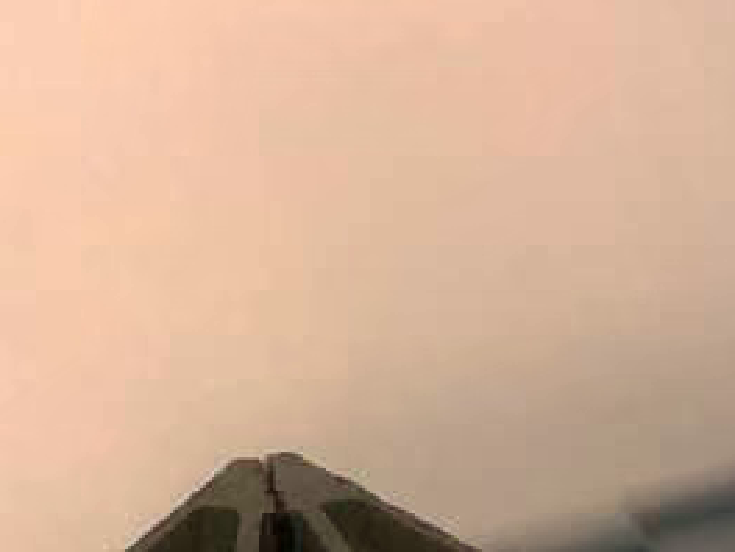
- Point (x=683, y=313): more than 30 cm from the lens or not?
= yes
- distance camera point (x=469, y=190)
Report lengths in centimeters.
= 55.7
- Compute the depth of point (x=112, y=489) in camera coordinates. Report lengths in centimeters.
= 45.4
